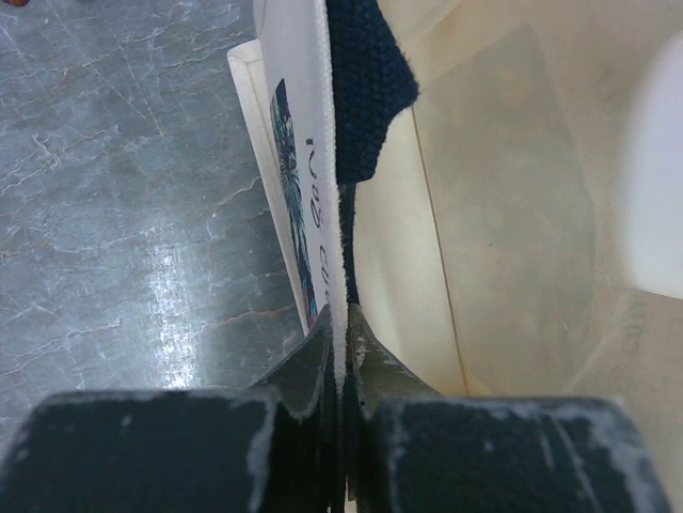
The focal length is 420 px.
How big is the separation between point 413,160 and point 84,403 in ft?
1.00

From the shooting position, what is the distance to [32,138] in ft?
0.87

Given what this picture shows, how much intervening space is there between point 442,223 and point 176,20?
9.26 inches

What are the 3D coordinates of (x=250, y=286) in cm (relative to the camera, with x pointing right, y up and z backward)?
(-7.3, -2.3, -31.2)

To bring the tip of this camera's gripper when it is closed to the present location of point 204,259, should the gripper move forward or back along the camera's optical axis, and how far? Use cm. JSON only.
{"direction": "forward", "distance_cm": 15.2}

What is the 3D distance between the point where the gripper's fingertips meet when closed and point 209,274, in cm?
18.3

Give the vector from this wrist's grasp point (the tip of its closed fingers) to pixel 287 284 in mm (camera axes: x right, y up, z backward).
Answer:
(-44, -3, -170)

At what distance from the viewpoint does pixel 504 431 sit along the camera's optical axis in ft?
0.10

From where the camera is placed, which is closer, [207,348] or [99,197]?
[99,197]

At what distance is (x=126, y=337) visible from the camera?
29.2 cm

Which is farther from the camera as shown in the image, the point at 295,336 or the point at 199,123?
the point at 295,336

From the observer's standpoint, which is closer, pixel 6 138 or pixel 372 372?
pixel 372 372

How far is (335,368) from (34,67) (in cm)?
29.8

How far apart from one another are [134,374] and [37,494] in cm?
30.6

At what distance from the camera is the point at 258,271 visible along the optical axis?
1.026ft

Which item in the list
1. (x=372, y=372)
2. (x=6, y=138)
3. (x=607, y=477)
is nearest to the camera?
(x=607, y=477)

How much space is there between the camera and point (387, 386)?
0.08 meters

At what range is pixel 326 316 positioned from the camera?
12.7cm

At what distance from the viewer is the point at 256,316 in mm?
316

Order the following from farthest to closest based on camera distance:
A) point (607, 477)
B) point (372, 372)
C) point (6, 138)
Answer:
1. point (6, 138)
2. point (372, 372)
3. point (607, 477)

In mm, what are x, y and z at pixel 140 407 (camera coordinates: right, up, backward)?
(-16, -12, -33)

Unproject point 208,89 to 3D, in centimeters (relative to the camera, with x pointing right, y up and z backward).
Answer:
(-9.8, 11.7, -29.0)

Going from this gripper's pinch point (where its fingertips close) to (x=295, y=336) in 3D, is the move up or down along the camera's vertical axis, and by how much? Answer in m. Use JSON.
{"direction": "down", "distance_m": 0.043}

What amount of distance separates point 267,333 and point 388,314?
0.10 m

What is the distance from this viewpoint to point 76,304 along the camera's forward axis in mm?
281

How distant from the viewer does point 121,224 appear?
0.28 m

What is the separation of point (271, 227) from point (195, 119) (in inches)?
3.61
